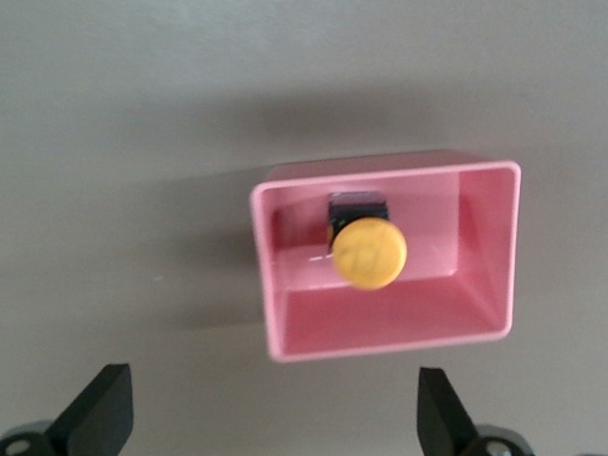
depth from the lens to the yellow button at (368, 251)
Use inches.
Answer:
Its depth is about 10 inches.
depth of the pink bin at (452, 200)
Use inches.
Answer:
Its depth is about 13 inches.
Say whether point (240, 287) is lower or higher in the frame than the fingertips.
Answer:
Point (240, 287) is higher in the frame.
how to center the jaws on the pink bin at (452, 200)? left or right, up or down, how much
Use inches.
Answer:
About 4 inches to the right and 2 inches up.
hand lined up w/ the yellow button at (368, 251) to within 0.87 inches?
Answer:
no
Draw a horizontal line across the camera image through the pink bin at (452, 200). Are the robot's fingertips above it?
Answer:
No.
